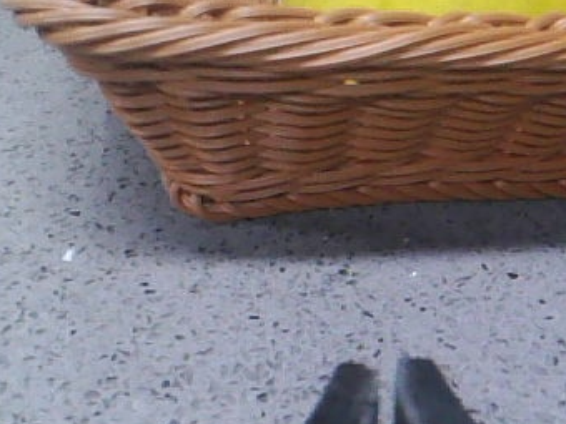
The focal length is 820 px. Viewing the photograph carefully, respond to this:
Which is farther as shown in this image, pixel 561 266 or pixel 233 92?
pixel 561 266

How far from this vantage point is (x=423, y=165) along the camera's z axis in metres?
0.210

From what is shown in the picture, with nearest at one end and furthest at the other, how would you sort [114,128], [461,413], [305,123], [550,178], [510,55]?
[461,413], [510,55], [305,123], [550,178], [114,128]

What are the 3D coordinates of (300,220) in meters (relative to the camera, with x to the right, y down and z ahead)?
(0.005, 0.002, 0.223)

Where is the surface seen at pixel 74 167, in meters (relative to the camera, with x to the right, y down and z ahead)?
(-0.058, -0.013, 0.242)

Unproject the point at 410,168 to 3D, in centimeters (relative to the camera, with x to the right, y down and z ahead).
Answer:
(3.3, -1.1, 21.2)

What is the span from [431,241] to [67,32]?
10.5cm

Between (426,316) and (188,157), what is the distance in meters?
0.070

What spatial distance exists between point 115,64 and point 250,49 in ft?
0.091

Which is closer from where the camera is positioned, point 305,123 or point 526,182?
point 305,123

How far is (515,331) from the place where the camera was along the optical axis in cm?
18.8

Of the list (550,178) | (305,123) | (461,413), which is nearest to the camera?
(461,413)

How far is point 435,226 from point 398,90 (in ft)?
0.184

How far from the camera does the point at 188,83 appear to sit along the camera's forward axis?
6.98 inches

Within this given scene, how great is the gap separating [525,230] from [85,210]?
0.118 metres

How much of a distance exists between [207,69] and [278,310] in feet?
0.191

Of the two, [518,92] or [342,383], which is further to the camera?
[518,92]

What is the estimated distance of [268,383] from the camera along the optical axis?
17.5 centimetres

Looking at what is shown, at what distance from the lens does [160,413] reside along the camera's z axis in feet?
0.551

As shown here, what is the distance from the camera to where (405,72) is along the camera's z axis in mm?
174

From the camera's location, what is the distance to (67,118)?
264 mm

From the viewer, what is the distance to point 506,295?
0.654 feet

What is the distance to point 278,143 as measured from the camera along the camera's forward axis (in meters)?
0.198
